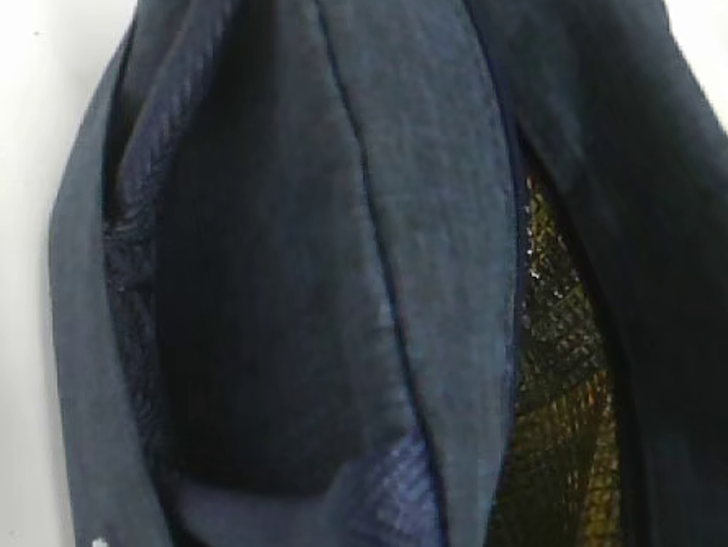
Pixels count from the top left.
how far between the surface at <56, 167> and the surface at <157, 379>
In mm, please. approximately 161 millimetres
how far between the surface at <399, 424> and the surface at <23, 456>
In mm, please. approximately 193 millimetres
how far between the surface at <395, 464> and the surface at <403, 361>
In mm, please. approximately 17 millimetres
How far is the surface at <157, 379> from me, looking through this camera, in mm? approximately 195 millimetres
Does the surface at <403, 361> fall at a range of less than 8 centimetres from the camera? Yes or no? no
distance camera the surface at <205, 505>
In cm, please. approximately 16.7 centimetres
